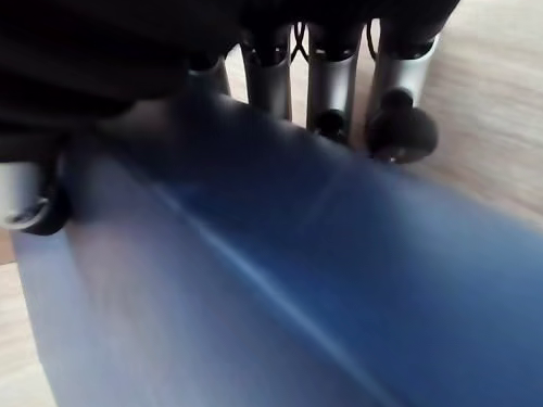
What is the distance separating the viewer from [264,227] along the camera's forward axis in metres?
0.066

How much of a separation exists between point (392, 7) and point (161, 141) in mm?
62

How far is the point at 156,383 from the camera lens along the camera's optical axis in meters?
0.089

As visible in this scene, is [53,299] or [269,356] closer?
[269,356]

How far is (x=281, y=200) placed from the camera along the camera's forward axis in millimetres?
73

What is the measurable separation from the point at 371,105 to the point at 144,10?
0.085 meters

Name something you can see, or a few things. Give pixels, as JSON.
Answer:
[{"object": "blue folder", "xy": [280, 305]}]

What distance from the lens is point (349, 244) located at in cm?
6.4

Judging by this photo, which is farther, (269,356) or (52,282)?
(52,282)

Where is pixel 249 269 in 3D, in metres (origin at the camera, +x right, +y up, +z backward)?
(-0.004, -0.011, -0.058)

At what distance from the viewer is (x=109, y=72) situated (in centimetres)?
6.2

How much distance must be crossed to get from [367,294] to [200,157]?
0.169 ft

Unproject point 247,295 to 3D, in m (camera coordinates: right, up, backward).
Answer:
(-0.004, -0.016, -0.059)

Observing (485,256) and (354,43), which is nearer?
(485,256)

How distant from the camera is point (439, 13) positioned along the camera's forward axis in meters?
0.085

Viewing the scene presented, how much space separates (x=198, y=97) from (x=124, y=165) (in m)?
0.037

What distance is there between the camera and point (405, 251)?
6.4 cm

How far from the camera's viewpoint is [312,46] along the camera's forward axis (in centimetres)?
10.5
